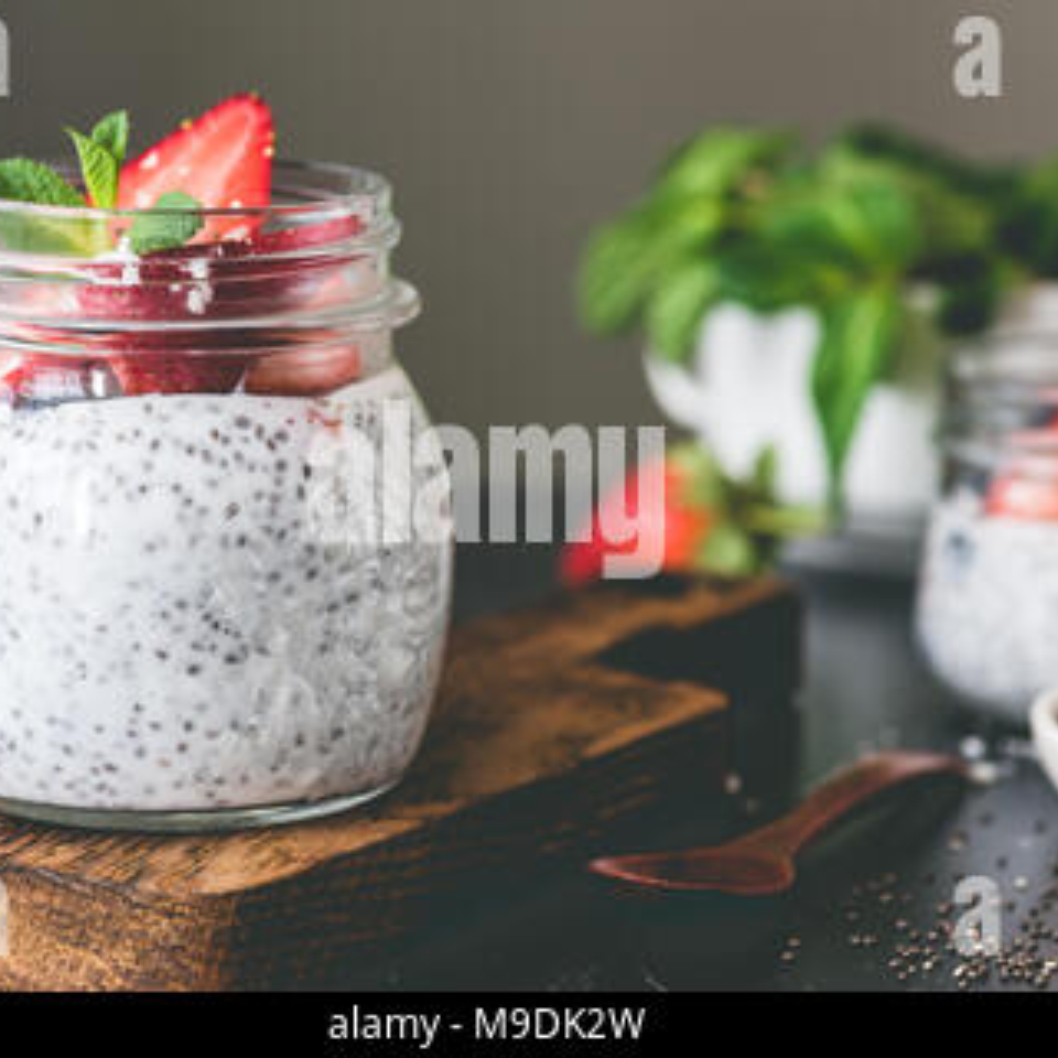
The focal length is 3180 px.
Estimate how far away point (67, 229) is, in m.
0.464
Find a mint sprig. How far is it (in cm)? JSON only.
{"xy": [64, 193], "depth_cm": 47.3}
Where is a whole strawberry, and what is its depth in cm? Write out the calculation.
Location: (686, 520)
Endpoints: (563, 547), (818, 517)
Size in pixels = √((818 - 563)² + (547 - 517)²) = 257 px
True size ≈ 5.5 cm
Distance from the camera = focal length · true size / size in pixels = 3180 · 5.5 / 257 = 68.1 cm
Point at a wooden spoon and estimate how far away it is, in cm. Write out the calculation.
Location: (775, 838)
Endpoints: (610, 877), (960, 758)
Size in pixels = √((960 - 610)² + (877 - 758)²) = 370 px
True size ≈ 6.0 cm
Distance from the camera = focal length · true size / size in pixels = 3180 · 6.0 / 370 = 51.6 cm
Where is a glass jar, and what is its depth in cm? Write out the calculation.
Location: (170, 514)
Endpoints: (143, 824), (209, 216)
Size in pixels = √((209 - 143)² + (824 - 216)²) = 612 px
True size ≈ 9.0 cm
Distance from the camera = focal length · true size / size in pixels = 3180 · 9.0 / 612 = 46.8 cm
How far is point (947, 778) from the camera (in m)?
0.572
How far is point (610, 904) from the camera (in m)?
0.502
